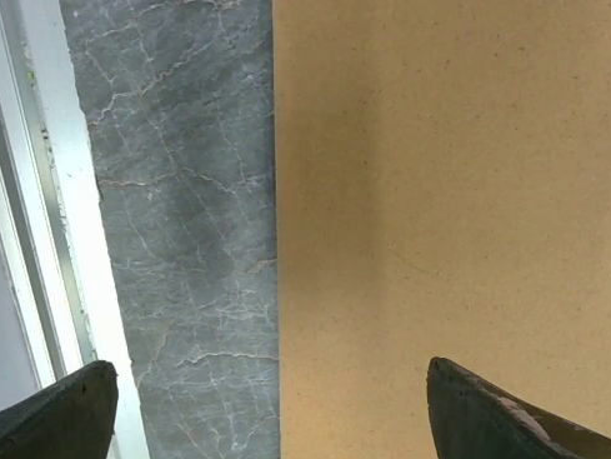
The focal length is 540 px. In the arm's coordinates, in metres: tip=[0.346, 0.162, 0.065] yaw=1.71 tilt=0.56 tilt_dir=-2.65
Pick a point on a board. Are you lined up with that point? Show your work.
Board: pixel (537, 225)
Going straight down, the gripper lands at: (299, 304)
Offset right in the picture ≈ 0.076 m
Offset up in the picture ≈ 0.032 m
Picture right, in the arm's axes = (cos(yaw), sin(yaw)) = (cos(1.71), sin(1.71)) = (-0.139, 0.990)
Picture up, in the arm's axes = (-sin(yaw), cos(yaw)) = (-0.990, -0.139)
Move = offset right · picture right + offset up · picture up = 0.076 · (-0.139, 0.990) + 0.032 · (-0.990, -0.139) = (-0.042, 0.071) m
Goal = tip + move = (0.346, 0.162) + (-0.042, 0.071) = (0.304, 0.233) m
Length of the move = √((-0.042)² + 0.071²) = 0.082 m
Lined up (within 0.02 m)? 0.082 ≥ 0.02, so no
